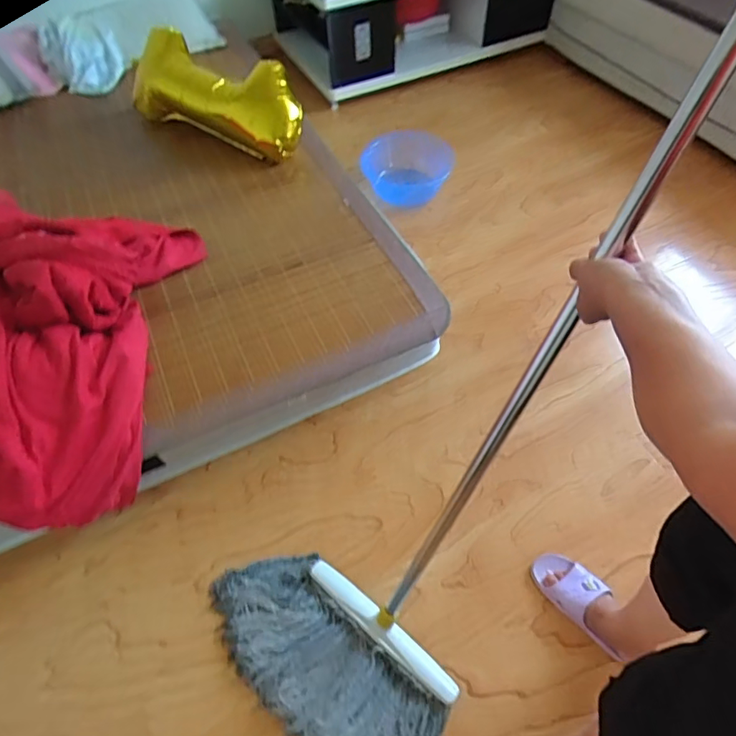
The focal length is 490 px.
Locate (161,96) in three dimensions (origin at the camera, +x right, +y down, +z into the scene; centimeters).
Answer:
(-62.6, -82.3, 148.0)

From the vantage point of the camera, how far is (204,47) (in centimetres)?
186.6

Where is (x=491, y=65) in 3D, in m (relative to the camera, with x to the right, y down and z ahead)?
(0.563, -1.377, 2.222)

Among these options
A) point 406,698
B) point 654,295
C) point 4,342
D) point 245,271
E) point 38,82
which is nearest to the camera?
point 654,295

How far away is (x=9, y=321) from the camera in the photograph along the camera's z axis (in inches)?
39.49

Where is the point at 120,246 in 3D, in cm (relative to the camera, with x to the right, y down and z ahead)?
(-59.1, -29.0, 116.8)

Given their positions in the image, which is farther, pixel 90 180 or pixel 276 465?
pixel 90 180

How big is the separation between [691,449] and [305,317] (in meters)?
0.967

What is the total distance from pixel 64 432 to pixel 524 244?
139.6 cm

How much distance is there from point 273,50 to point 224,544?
2.073m

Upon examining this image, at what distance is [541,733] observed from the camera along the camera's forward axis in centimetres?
89.2

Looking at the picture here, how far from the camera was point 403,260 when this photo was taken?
1.269m

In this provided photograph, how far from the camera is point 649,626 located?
0.826 m

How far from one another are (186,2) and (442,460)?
168.1 cm

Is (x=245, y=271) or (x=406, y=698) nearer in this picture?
(x=406, y=698)

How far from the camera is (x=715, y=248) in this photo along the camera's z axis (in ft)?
5.130

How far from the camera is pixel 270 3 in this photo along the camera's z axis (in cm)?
187.5

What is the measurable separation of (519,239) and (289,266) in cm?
81.2

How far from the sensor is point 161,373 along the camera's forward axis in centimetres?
108.1

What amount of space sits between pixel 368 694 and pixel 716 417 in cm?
86.0

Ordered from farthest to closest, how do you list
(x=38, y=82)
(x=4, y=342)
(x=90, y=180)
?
1. (x=38, y=82)
2. (x=90, y=180)
3. (x=4, y=342)

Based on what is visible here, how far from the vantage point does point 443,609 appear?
100.2 cm

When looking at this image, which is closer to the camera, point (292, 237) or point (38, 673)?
point (38, 673)
